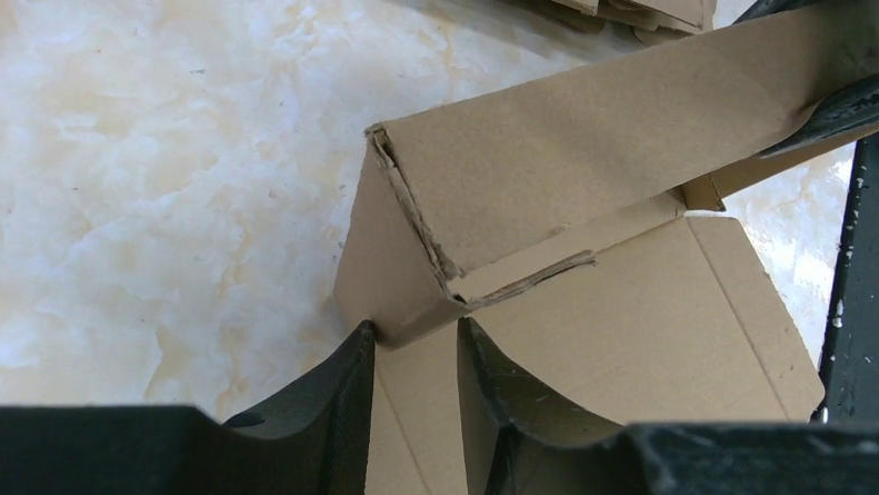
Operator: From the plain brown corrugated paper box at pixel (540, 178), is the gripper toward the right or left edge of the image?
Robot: left
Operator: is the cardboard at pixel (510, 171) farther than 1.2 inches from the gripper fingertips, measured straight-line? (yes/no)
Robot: yes
